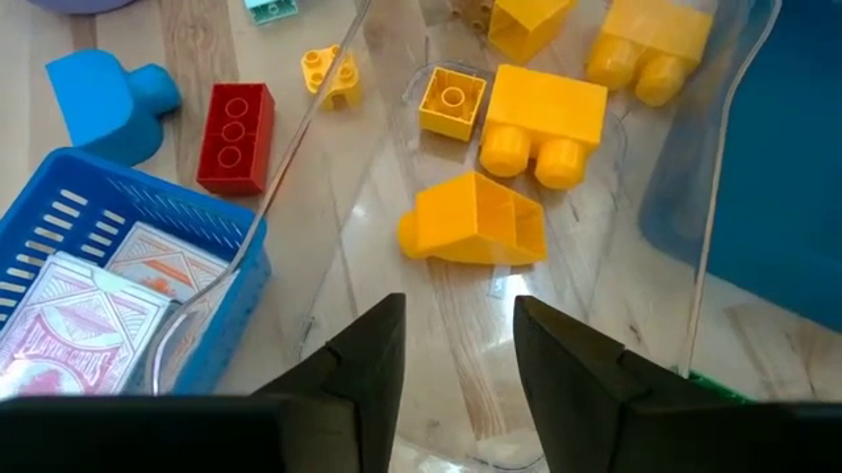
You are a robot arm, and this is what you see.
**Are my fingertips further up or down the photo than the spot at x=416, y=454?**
up

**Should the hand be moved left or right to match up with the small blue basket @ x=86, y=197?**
left

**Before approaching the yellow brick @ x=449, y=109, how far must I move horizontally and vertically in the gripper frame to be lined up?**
right: 0.5 cm and up: 4.0 cm

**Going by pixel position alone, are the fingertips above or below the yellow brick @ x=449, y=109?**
below

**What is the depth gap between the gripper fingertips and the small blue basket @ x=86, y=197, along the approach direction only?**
11.5 cm

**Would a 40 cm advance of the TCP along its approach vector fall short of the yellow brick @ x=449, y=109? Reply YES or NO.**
NO

